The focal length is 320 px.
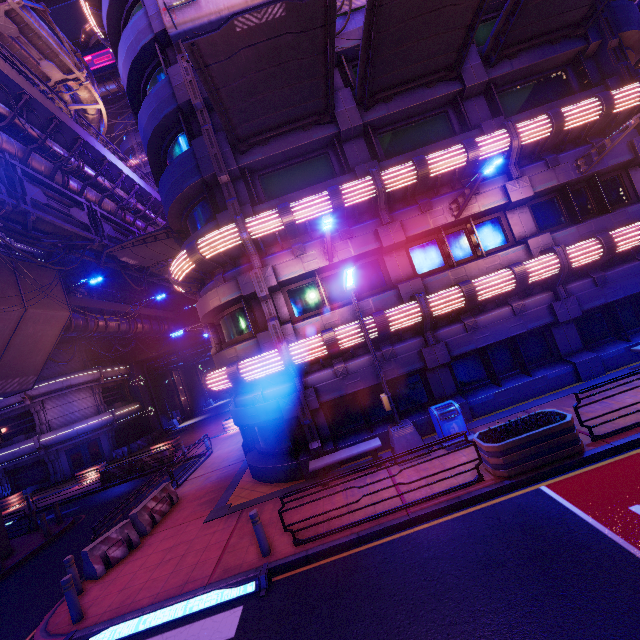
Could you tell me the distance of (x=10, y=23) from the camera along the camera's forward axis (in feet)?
50.4

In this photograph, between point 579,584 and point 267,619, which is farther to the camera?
point 267,619

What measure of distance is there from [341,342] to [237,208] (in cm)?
620

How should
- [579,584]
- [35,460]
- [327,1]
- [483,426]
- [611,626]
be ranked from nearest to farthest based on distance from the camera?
[611,626], [579,584], [327,1], [483,426], [35,460]

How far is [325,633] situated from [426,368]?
816 cm

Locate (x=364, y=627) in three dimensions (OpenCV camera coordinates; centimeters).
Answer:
(74, 509, 530)

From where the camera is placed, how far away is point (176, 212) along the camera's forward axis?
1369 centimetres

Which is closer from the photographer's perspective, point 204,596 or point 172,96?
point 204,596

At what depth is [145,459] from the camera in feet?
72.5

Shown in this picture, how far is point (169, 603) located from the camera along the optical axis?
7.29 m

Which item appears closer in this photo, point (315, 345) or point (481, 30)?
point (315, 345)

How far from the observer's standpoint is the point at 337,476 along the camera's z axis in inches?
308

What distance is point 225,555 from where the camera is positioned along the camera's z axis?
842cm

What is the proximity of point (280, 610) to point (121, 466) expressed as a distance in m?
21.4

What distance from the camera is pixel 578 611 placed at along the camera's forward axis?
4.44 m

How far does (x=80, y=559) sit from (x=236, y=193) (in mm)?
14814

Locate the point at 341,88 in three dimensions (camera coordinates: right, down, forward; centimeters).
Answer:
(85, -917, 1267)

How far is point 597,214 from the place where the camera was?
40.5ft

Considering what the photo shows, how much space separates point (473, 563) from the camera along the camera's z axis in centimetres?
579

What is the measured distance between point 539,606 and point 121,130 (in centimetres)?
6052

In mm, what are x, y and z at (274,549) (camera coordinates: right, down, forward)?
(-1130, 5698, 7945)

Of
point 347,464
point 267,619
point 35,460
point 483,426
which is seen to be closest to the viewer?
point 267,619

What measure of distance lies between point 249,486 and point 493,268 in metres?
12.5
